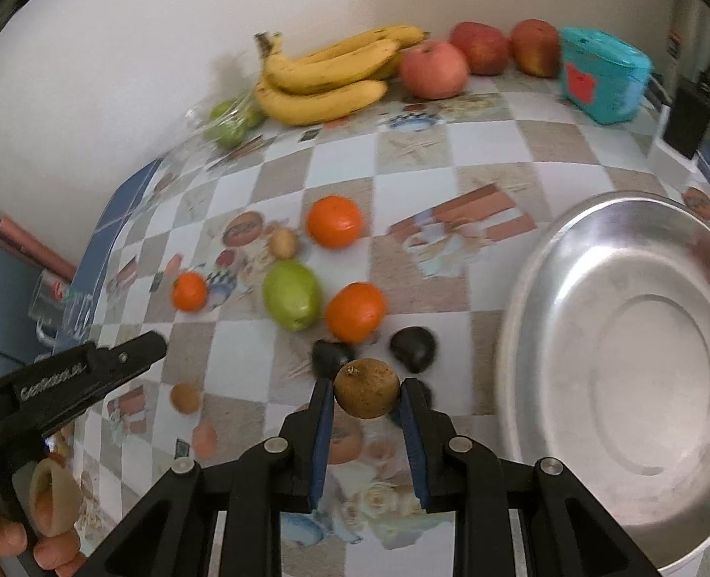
Q1. How far away does point (305, 156) sit from the point where this was shot? A rough figure will do.
A1. roughly 29 cm

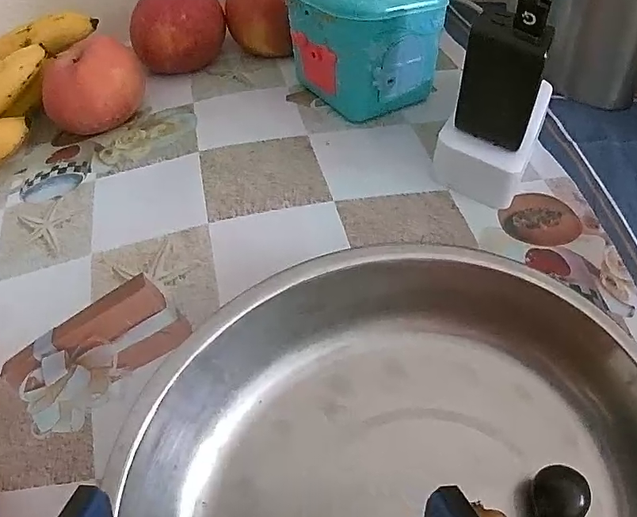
Q2. How far away does point (505, 81) sit from the point where this was shot? A rough figure will do.
A2. roughly 21 cm

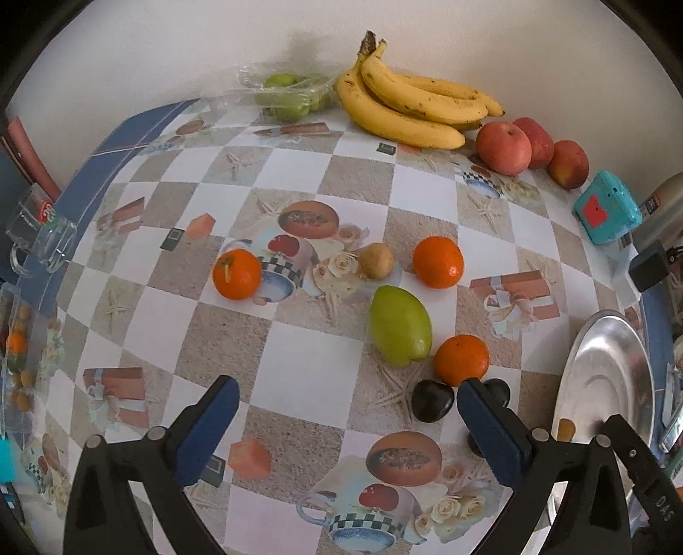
Q3. How far away does point (465, 268) sit from the point where this was shot? A rough figure will do.
A3. roughly 20 cm

